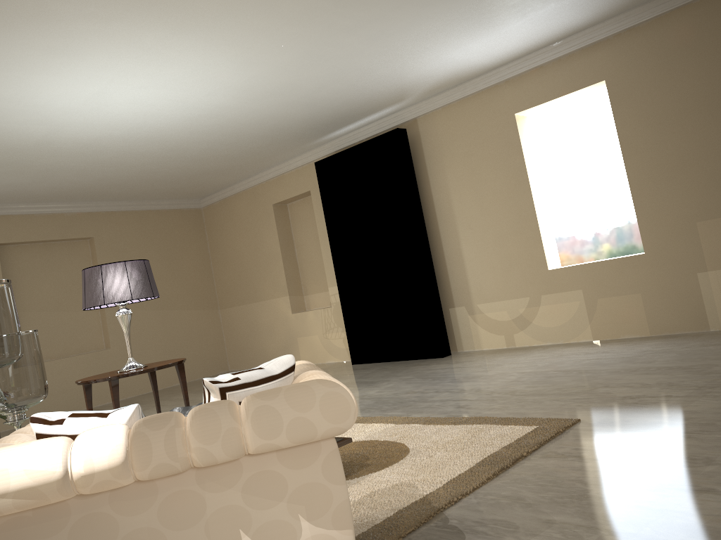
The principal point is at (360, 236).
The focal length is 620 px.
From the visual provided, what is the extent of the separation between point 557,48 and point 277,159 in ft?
11.1

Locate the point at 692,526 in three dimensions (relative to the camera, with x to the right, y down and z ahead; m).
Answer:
(0.83, 0.72, 1.56)

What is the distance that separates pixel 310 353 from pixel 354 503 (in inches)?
201

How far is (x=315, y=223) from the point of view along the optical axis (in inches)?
290

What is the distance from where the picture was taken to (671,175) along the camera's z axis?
4.44 m

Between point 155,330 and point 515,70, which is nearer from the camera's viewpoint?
point 515,70

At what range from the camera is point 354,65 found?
15.1 feet

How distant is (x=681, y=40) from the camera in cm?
433

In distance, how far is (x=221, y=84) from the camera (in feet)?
14.7

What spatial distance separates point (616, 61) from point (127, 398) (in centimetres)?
623

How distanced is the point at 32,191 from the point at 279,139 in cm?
264

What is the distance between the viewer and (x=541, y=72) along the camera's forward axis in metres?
5.05

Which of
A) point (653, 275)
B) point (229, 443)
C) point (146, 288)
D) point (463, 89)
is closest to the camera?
point (229, 443)

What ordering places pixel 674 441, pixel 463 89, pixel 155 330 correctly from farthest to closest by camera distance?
pixel 155 330 > pixel 463 89 > pixel 674 441

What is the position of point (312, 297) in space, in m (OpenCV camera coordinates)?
(-0.57, 0.73, 7.47)

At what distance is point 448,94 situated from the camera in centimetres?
563

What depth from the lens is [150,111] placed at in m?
4.75

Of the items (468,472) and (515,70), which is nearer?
(468,472)

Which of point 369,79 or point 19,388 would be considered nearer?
point 19,388

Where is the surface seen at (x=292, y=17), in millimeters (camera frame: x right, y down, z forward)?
(-396, -1281, 3636)

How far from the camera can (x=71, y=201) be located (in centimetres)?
722

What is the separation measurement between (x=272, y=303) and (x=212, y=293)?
1.19 metres

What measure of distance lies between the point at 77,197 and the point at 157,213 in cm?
115
